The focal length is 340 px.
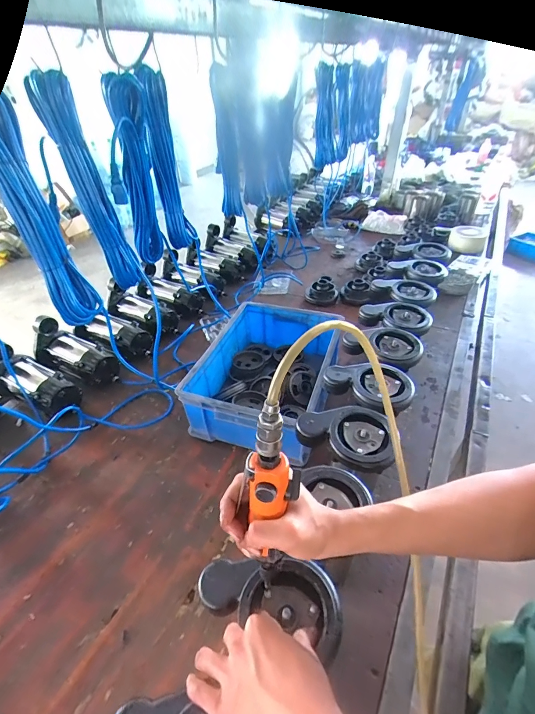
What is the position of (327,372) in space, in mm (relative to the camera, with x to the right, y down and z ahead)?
(123, 31, 701)

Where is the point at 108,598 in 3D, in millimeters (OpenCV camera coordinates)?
(-260, 395, 557)

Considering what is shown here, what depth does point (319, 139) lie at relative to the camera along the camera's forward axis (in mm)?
1518

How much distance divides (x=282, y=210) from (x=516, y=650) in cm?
183.5

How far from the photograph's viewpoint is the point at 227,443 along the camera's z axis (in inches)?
31.08

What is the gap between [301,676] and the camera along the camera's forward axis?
0.929ft

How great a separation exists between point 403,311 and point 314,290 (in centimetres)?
44.0

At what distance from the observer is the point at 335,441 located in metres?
0.561

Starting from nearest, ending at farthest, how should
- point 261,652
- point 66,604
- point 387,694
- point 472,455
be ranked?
point 261,652
point 387,694
point 66,604
point 472,455

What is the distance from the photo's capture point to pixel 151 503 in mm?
675

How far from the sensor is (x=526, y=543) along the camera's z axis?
0.331 meters

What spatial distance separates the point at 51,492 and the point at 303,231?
149.6 cm

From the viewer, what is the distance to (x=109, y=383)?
950 mm

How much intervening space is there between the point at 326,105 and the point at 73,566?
173.9cm

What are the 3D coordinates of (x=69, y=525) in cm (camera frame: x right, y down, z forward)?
(-37.6, 32.0, 64.7)

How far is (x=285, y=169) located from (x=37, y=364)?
3.257 feet

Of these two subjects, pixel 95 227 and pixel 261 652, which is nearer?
pixel 261 652

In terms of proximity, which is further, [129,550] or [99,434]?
[99,434]

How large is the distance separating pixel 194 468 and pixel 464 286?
1178mm

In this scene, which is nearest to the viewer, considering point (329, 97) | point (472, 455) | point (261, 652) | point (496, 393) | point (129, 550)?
point (261, 652)

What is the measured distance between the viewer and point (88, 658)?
506mm

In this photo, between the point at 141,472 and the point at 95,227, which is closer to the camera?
the point at 95,227

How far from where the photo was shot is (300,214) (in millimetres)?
1856
